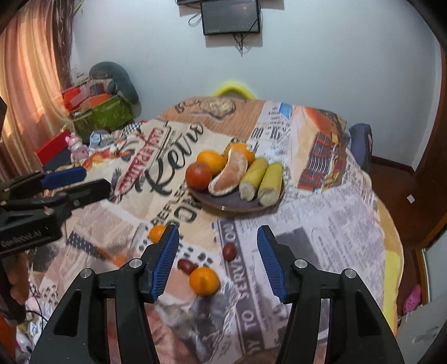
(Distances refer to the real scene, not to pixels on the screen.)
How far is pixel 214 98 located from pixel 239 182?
43.9cm

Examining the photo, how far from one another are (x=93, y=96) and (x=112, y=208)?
4.421 feet

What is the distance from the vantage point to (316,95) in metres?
1.10

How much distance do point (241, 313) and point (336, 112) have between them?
58.71 inches

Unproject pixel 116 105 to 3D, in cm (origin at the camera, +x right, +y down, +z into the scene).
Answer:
(-94.6, -69.5, 125.9)

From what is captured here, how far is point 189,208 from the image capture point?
306 mm

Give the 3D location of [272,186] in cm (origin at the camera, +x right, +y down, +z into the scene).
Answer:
(7.6, 0.6, 26.8)

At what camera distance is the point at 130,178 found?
37.7cm

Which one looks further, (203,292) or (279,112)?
(279,112)

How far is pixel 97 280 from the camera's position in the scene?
0.06 meters

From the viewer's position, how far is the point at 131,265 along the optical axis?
0.224 ft

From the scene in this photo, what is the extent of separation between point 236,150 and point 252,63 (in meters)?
1.09

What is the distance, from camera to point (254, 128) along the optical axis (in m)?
0.52

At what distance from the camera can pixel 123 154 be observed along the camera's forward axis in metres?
0.41

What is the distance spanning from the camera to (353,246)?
224mm

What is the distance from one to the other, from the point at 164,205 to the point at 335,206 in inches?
12.87

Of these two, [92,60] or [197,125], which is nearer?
[197,125]

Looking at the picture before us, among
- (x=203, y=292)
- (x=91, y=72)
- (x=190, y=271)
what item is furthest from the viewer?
(x=91, y=72)

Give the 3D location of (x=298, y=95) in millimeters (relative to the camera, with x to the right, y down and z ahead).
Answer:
(569, -654, 1148)

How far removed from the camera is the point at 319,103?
3.715ft

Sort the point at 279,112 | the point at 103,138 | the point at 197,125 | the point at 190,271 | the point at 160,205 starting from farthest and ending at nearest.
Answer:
the point at 103,138
the point at 279,112
the point at 197,125
the point at 160,205
the point at 190,271

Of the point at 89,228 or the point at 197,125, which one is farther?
the point at 197,125

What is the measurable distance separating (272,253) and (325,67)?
1.41m
